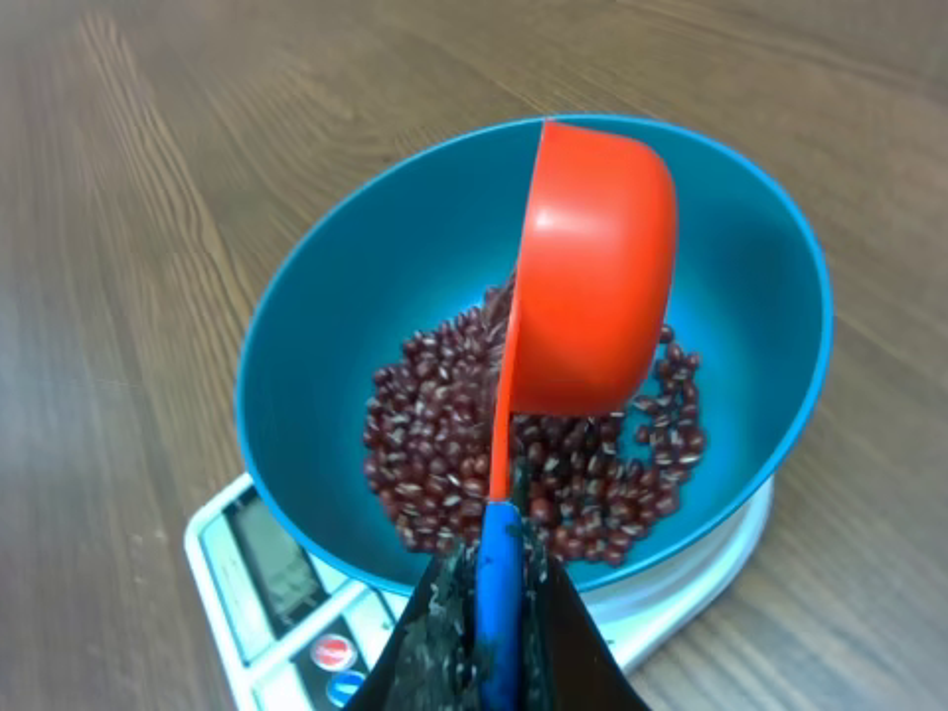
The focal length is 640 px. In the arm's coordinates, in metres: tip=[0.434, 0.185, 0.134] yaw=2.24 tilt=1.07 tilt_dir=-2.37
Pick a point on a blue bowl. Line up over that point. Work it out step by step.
Blue bowl: pixel (395, 263)
Going straight down, the gripper lands at: (514, 588)
Error right in the image ≈ -0.061 m
Error up in the image ≈ 0.144 m
Image right, in the arm's axes = (cos(yaw), sin(yaw)) = (cos(2.24), sin(2.24)) = (-0.620, 0.784)
Image up, in the arm's axes = (-sin(yaw), cos(yaw)) = (-0.784, -0.620)
Move = error right * image right + error up * image up = -0.061 * (-0.620, 0.784) + 0.144 * (-0.784, -0.620) = (-0.075, -0.137) m
Target = tip + move = (0.434, 0.185) + (-0.075, -0.137) = (0.359, 0.048) m
Length of the move = sqrt((-0.075)^2 + (-0.137)^2) = 0.156 m
Lined up to begin with (within 0.02 m)? 0.156 >= 0.02, so no
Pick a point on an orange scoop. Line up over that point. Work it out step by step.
Orange scoop: pixel (597, 230)
Going straight down, the gripper lands at: (514, 588)
Error right in the image ≈ 0.017 m
Error up in the image ≈ 0.060 m
Image right, in the arm's axes = (cos(yaw), sin(yaw)) = (cos(2.24), sin(2.24)) = (-0.620, 0.784)
Image up, in the arm's axes = (-sin(yaw), cos(yaw)) = (-0.784, -0.620)
Move = error right * image right + error up * image up = 0.017 * (-0.620, 0.784) + 0.060 * (-0.784, -0.620) = (-0.058, -0.024) m
Target = tip + move = (0.434, 0.185) + (-0.058, -0.024) = (0.376, 0.161) m
Length of the move = sqrt((-0.058)^2 + (-0.024)^2) = 0.063 m
Lined up to begin with (within 0.02 m)? 0.063 >= 0.02, so no
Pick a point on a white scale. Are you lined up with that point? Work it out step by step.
White scale: pixel (299, 619)
Going straight down, the gripper lands at: (514, 588)
Error right in the image ≈ -0.104 m
Error up in the image ≈ 0.030 m (as if seen from straight overhead; perspective puts the point's pixel below the landing spot)
Image right, in the arm's axes = (cos(yaw), sin(yaw)) = (cos(2.24), sin(2.24)) = (-0.620, 0.784)
Image up, in the arm's axes = (-sin(yaw), cos(yaw)) = (-0.784, -0.620)
Move = error right * image right + error up * image up = -0.104 * (-0.620, 0.784) + 0.030 * (-0.784, -0.620) = (0.041, -0.100) m
Target = tip + move = (0.434, 0.185) + (0.041, -0.100) = (0.475, 0.085) m
Length of the move = sqrt(0.041^2 + (-0.100)^2) = 0.108 m
Lined up (within 0.02 m)? 0.108 >= 0.02, so no
